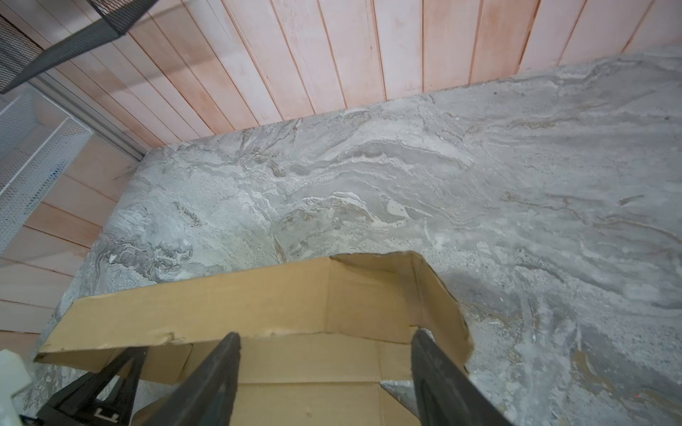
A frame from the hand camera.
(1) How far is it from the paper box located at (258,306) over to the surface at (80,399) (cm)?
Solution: 23.1 centimeters
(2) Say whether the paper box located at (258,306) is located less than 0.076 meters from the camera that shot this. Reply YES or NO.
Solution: NO
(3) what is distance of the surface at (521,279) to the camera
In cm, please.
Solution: 25.1 centimeters
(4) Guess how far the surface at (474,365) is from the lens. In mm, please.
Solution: 232 millimeters
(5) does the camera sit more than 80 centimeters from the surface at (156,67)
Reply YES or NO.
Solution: NO
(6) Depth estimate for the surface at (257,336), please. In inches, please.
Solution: 5.5 inches
